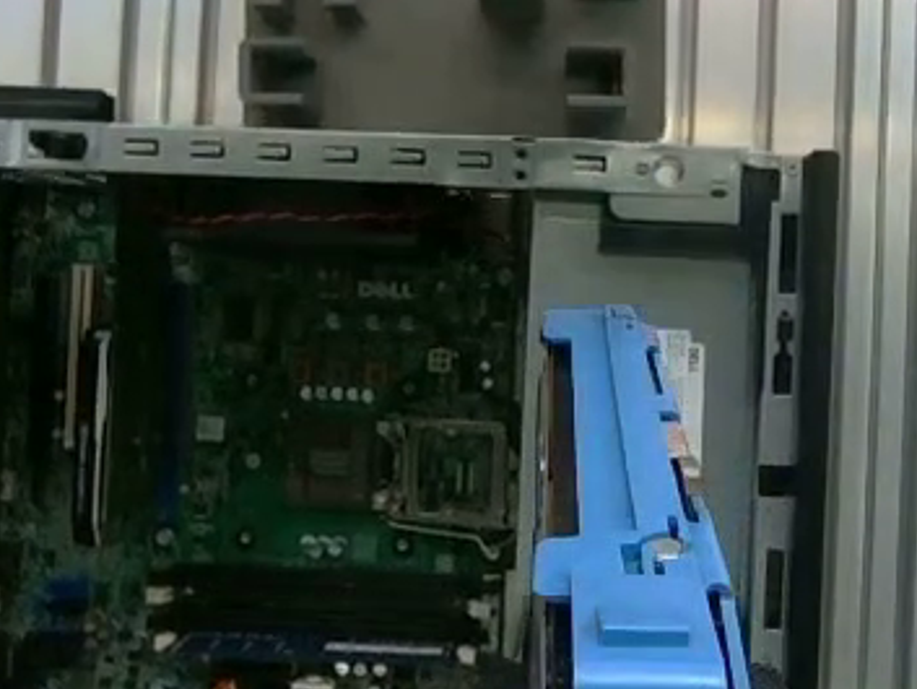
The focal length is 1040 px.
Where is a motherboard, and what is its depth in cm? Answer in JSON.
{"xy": [261, 396], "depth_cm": 49.0}
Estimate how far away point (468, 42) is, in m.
0.507
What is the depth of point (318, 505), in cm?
48.8
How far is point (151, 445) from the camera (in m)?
0.461
